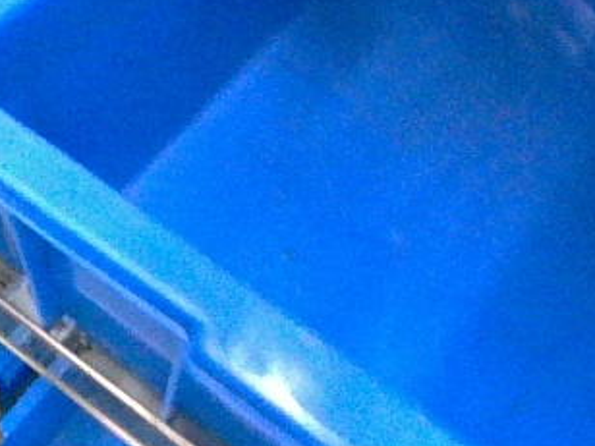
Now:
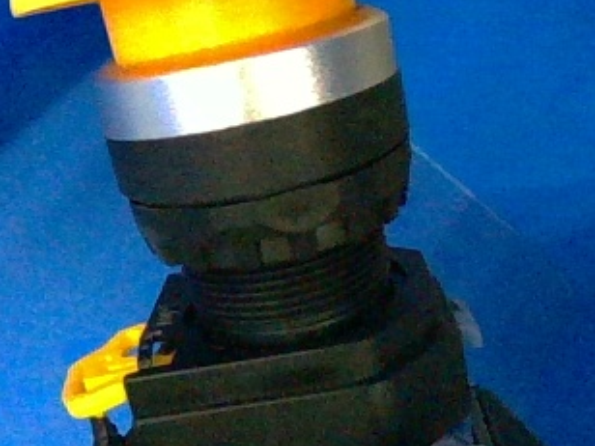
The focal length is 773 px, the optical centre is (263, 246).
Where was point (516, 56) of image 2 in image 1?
out of view
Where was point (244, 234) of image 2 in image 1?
moved
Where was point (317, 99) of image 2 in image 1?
out of view
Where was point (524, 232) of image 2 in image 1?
out of view
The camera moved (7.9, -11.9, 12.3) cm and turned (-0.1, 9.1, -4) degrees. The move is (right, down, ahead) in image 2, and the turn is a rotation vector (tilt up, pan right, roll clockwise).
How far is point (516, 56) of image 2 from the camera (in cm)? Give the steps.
Match in image 1: out of view, so can't triangulate
Depth ≈ 36.6 cm
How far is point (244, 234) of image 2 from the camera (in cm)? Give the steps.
Match in image 1: it moved, so can't triangulate
Depth ≈ 7.1 cm
